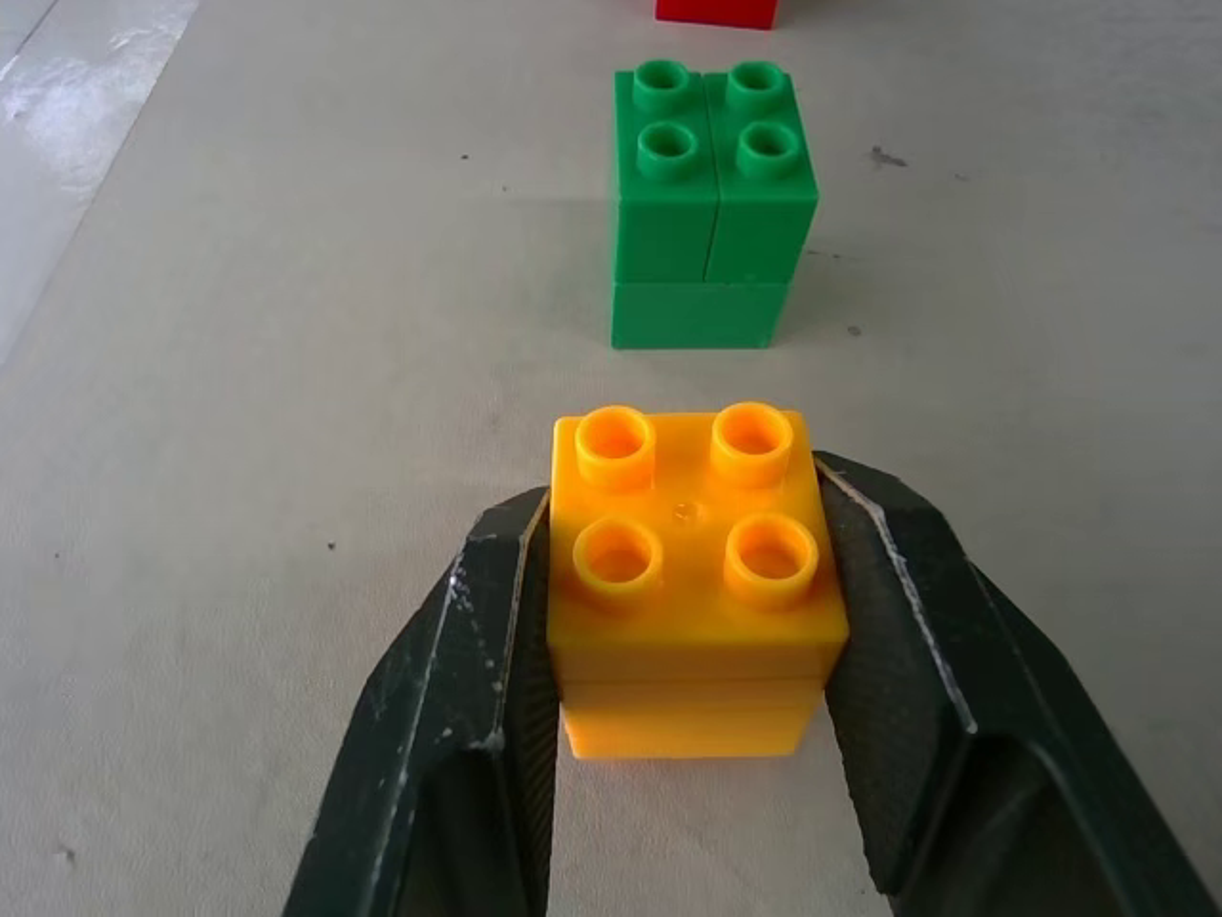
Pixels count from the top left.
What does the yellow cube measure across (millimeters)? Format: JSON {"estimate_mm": 31}
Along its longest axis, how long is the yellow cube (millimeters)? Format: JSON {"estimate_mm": 43}
